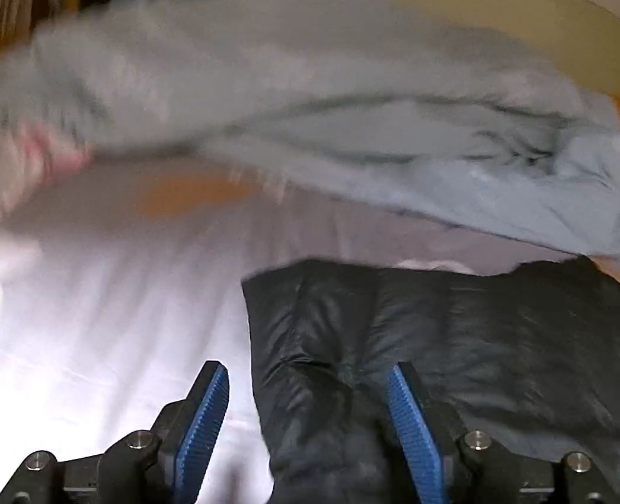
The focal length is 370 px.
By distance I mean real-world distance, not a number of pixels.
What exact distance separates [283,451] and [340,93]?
46.1cm

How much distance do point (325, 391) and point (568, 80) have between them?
2.586 ft

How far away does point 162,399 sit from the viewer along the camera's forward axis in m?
0.19

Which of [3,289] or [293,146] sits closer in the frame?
[3,289]

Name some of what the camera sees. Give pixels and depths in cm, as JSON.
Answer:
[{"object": "rumpled light blue blanket", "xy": [338, 117], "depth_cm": 49.6}, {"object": "pale bed sheet", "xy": [30, 353], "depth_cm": 18.9}, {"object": "dark quilted jacket", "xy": [516, 347], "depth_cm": 20.1}]

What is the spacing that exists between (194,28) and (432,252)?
0.49m

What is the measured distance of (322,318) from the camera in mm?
204

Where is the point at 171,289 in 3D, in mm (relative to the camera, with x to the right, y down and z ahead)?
(-108, 28, 269)

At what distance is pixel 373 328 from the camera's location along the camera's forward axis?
207 mm

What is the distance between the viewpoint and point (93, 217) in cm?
34.7

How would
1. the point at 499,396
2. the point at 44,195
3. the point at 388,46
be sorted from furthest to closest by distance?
the point at 388,46 → the point at 44,195 → the point at 499,396

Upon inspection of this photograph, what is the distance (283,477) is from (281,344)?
73 millimetres

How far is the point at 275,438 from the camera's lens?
150mm

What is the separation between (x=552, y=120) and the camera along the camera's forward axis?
1.877ft

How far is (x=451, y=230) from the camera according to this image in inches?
16.74

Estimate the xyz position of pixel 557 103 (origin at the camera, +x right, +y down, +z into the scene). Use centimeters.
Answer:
(47.9, -29.7, 54.8)

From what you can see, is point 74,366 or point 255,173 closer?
point 74,366

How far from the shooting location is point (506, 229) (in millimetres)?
422
